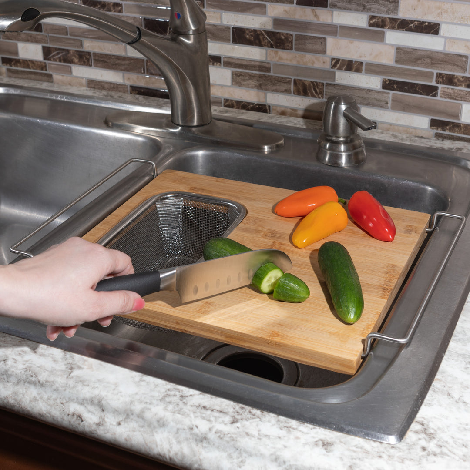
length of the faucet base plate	27.4 cm
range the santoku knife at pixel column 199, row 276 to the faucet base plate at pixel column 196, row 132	42.6 cm
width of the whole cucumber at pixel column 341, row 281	3.6 cm
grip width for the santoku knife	3.8 cm
